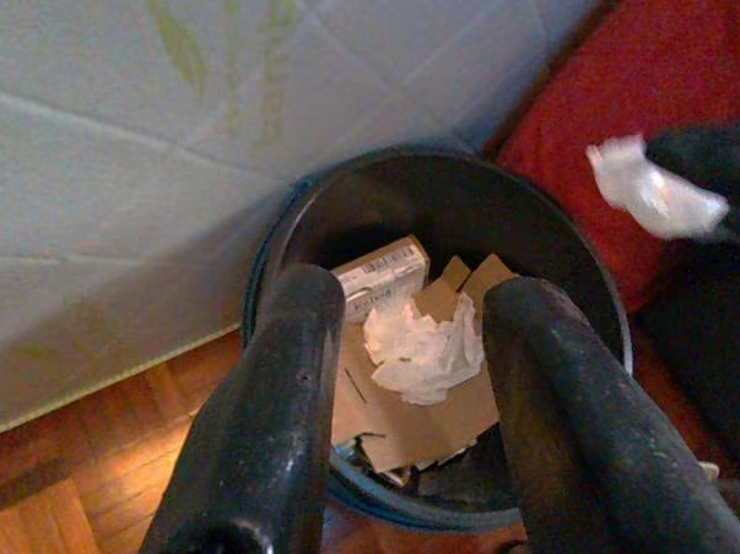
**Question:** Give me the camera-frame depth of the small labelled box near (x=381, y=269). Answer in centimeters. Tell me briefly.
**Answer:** 49.5 centimeters or so.

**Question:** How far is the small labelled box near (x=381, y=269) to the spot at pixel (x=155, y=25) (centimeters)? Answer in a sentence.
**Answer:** They're about 32.6 centimeters apart.

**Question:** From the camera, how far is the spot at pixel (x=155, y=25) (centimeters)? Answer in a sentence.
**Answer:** It's about 19.9 centimeters away.

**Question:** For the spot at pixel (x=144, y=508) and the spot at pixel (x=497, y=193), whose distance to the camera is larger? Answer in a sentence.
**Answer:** I think the spot at pixel (x=144, y=508).

